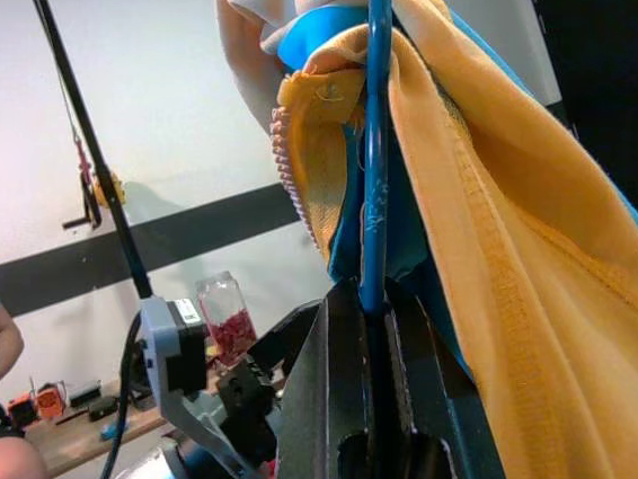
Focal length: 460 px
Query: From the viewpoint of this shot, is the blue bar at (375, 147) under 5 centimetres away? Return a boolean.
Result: false
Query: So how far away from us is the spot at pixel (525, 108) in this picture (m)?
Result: ~0.11 metres
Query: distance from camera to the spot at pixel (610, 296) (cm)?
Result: ~12 centimetres
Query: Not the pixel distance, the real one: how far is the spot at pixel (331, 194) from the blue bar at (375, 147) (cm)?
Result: ~2 centimetres
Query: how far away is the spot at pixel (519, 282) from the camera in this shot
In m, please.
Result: ~0.09 metres
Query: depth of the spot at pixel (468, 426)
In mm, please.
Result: ~65 millimetres
